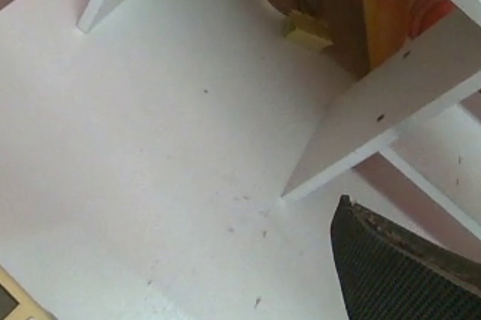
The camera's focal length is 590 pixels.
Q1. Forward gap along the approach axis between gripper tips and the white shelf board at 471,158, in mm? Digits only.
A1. 218

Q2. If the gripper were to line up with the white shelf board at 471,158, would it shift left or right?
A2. right

